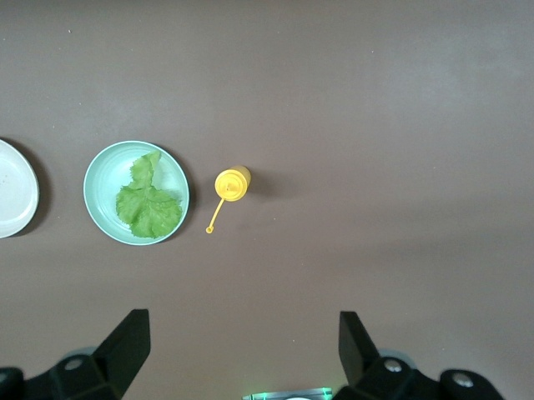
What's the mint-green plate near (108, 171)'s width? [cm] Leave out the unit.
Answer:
19.9
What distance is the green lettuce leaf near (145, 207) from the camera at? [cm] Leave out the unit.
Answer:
61.6
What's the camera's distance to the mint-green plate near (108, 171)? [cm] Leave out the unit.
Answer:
61.2
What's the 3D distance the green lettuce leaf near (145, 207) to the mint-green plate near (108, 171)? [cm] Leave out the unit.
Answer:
9.8
